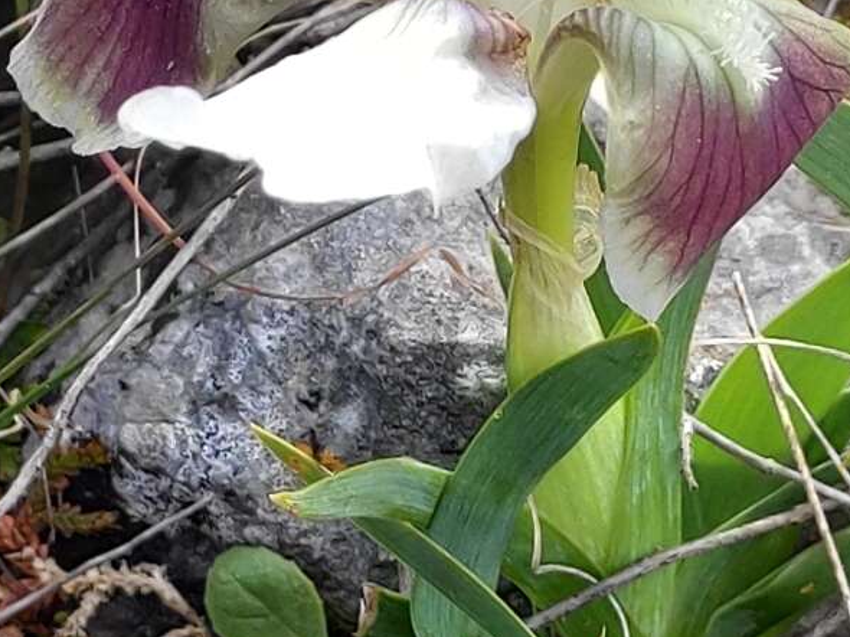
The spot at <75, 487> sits 37.9 centimetres from the camera.
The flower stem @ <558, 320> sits 29.9 centimetres from the camera.
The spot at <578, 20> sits 28.0 centimetres from the camera.
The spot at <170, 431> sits 36.6 centimetres from the camera.
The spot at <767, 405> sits 33.1 centimetres from the camera.
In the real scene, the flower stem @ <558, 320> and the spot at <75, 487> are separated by 10.7 centimetres, point to point.
